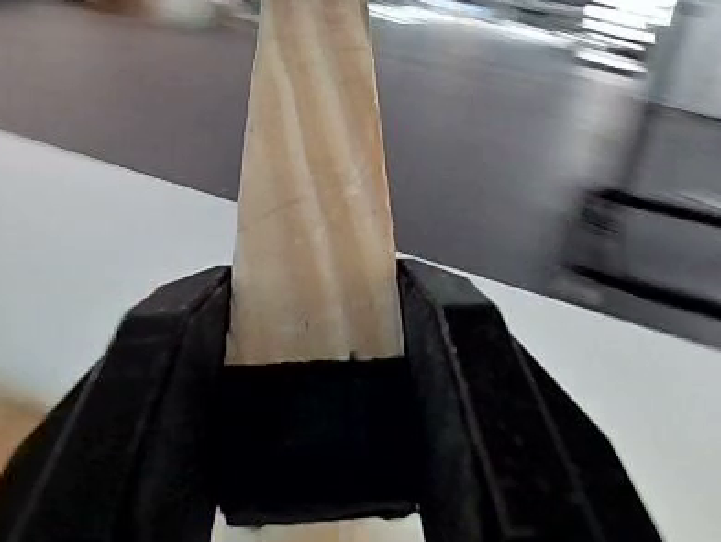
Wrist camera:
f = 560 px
- Using depth, how far is pixel (246,291) from pixel (310,206)?
- About 1.9 centimetres apart.
- Using depth, how far is pixel (338,223) from pixel (340,166)?
- About 1.1 centimetres apart.
- Using depth, how far is pixel (206,294) from pixel (101,384)?
- About 2.3 centimetres apart.
- What's the camera depth reading for pixel (338,223)?
- Pixel (338,223) sits about 9.7 centimetres away.
- From this vantage point, how far off is pixel (310,206)?
- It's 9.7 centimetres away.
